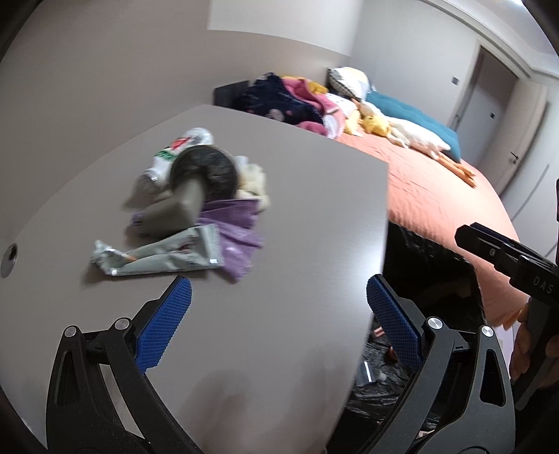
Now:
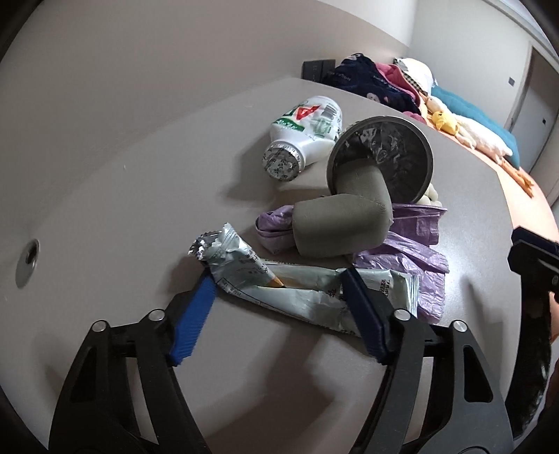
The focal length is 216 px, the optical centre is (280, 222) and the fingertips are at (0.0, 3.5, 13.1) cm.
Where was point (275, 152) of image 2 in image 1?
[144, 177]
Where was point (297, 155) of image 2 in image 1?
[155, 177]
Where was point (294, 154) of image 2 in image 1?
[153, 177]
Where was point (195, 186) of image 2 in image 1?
[112, 201]
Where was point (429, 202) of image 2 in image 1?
[249, 196]
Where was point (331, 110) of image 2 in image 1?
[199, 139]
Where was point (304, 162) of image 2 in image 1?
[163, 180]
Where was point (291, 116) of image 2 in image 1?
[169, 148]
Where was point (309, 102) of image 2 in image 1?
[185, 134]
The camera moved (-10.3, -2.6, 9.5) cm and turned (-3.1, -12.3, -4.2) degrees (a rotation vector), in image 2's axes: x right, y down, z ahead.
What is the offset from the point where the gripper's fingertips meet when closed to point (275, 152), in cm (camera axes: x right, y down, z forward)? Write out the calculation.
Match in image 1: (144, 177)
Lens distortion: too large to triangulate
Depth by eye ≈ 14.8 cm
Right of the camera = (x − centre x) × depth / focal length = (275 − 280) × 14.8 / 216 = -0.3 cm
Down from the camera = (y − centre y) × depth / focal length = (152 − 222) × 14.8 / 216 = -4.8 cm
Offset = (right, down, depth) − fingertips = (-0.3, -4.8, 14.8) − (0.0, 3.5, 13.1) = (-0.3, -8.3, 1.7) cm
Between the fingers? no
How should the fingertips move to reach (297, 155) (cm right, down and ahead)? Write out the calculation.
Match in image 1: (155, 177)
Lens distortion: too large to triangulate
Depth by eye ≈ 14.5 cm
Right of the camera ≈ 1.2 cm
Down from the camera ≈ -4.7 cm
Offset = (right, down, depth) − fingertips = (1.2, -4.7, 14.5) − (0.0, 3.5, 13.1) = (1.2, -8.2, 1.4) cm
Between the fingers? no
